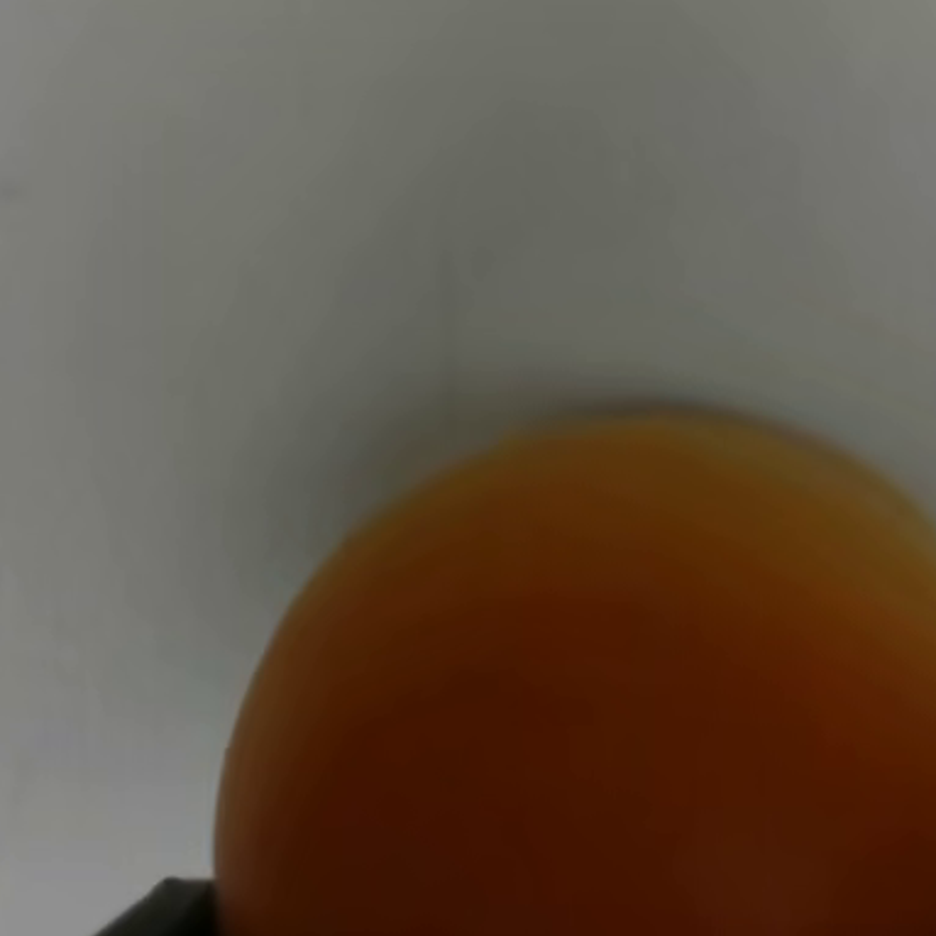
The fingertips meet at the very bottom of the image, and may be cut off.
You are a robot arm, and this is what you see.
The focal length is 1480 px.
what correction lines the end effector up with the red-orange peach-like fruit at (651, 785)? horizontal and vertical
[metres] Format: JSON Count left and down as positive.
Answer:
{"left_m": 0.005, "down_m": -0.025}
